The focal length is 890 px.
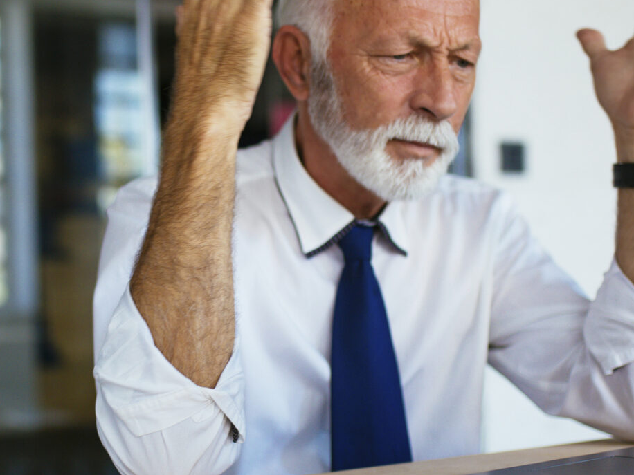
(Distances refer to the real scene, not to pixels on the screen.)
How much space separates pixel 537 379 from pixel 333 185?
0.47m

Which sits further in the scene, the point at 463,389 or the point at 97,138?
the point at 97,138

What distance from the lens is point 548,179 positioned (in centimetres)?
313

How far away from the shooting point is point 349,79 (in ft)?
4.93

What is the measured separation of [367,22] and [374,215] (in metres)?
0.32

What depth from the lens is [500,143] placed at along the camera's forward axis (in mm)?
3050

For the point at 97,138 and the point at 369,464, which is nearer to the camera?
the point at 369,464

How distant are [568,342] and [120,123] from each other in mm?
3806

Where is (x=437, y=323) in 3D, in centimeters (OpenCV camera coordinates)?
(20, 14, 150)

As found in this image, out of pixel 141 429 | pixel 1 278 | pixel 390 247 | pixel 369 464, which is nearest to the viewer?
pixel 141 429

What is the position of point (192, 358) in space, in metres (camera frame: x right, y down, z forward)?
(-0.14, 0.14, 1.00)

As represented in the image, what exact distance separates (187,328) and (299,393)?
41cm

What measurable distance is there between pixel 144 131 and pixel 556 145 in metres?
1.80

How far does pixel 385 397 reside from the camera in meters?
1.28

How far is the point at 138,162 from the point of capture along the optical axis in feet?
15.9

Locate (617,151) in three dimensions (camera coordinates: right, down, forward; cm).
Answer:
(46, -13, 143)

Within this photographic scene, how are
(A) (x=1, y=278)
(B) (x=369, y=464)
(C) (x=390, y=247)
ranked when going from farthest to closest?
(A) (x=1, y=278) > (C) (x=390, y=247) > (B) (x=369, y=464)

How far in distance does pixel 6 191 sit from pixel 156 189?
4028 millimetres

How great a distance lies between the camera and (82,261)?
15.3 feet

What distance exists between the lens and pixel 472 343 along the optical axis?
1.52 m

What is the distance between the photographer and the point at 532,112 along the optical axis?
3.11m

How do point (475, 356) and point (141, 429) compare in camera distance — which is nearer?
point (141, 429)

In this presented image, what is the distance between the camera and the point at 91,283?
466 cm
